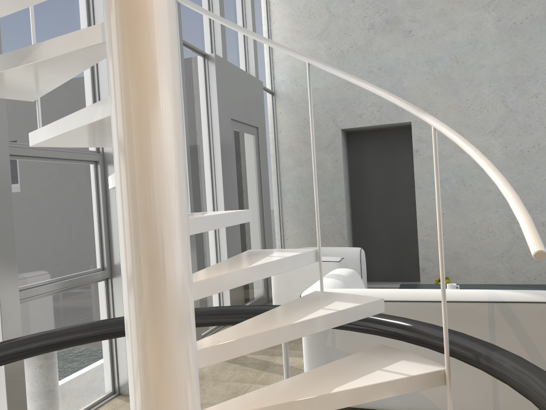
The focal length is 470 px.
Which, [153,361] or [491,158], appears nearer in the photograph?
[153,361]

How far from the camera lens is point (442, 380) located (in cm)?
170

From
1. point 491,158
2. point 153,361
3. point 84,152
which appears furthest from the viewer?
point 491,158

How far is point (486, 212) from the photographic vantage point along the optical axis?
5.73 metres

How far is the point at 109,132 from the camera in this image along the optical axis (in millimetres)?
1809

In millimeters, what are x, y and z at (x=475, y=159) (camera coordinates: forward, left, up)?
(1433, -613, 138)

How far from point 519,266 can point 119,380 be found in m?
4.69

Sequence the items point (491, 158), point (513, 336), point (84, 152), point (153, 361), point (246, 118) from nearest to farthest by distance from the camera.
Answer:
point (153, 361) → point (513, 336) → point (84, 152) → point (246, 118) → point (491, 158)

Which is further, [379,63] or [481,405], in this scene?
[379,63]

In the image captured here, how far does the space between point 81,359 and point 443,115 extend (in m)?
4.87

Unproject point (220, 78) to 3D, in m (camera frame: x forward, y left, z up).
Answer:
(4.74, 0.53, 1.27)

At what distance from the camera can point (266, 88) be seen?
6.28 m

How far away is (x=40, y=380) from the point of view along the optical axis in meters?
2.61

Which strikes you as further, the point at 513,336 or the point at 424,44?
the point at 424,44

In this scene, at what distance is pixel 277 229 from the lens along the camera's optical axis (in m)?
6.49

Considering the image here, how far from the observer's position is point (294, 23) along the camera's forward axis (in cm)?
644

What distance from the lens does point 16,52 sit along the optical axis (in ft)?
5.20

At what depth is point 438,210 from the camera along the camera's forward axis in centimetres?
167

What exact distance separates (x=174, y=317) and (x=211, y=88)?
3682 mm

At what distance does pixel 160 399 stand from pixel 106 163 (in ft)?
7.10

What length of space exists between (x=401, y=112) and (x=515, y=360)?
4.90 metres

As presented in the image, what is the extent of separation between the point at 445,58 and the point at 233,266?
5.05m

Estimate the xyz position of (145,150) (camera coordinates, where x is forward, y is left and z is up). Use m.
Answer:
(1.28, 0.34, 0.15)
